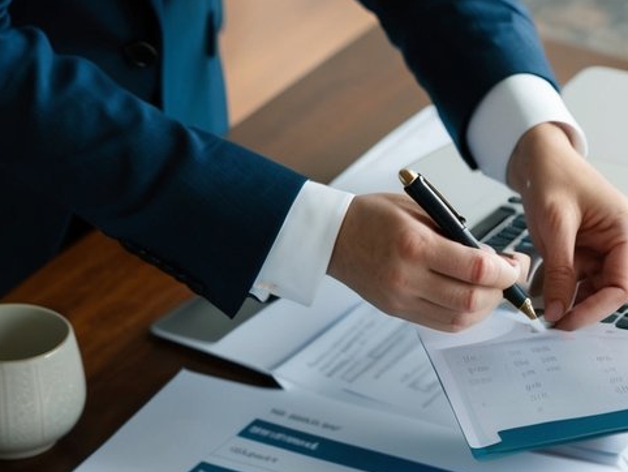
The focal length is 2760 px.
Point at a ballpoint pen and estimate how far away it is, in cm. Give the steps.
Pixel: (455, 230)
Edge pixels: (400, 168), (536, 320)
Size in the image = √((536 − 400)² + (320 − 168)²) = 204 px
Real size ≈ 13.6 cm
Distance from the camera = focal length × real size ÷ size in the image = 2760 × 13.6 ÷ 204 = 184.0 cm
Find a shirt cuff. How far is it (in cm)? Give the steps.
Pixel: (304, 245)
Edge pixels: (269, 299), (330, 187)
Size in the image = √((330 − 269)² + (299 − 187)²) = 128 px
Real size ≈ 8.8 cm
Distance from the camera = focal length × real size ÷ size in the image = 2760 × 8.8 ÷ 128 = 189.8 cm
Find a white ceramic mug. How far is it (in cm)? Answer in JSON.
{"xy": [5, 380], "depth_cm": 182.2}
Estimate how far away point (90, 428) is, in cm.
190.1
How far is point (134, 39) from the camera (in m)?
2.126
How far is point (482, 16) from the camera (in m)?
2.119
